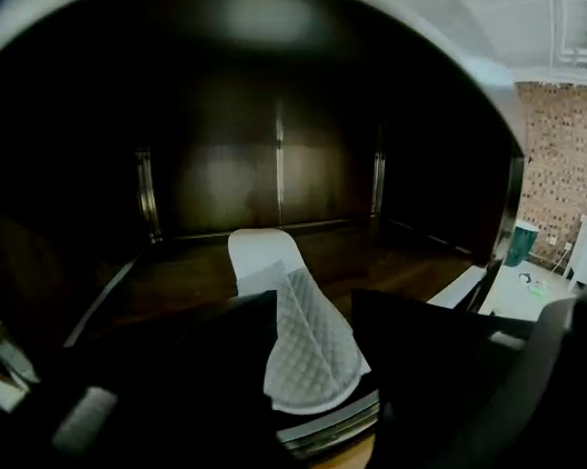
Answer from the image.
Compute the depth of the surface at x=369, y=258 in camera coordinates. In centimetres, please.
34.6
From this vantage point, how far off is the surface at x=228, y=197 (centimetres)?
43.3
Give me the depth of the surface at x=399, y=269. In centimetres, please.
29.4
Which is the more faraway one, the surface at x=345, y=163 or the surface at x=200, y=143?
surface at x=345, y=163
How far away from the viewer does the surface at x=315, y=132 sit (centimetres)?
41.6
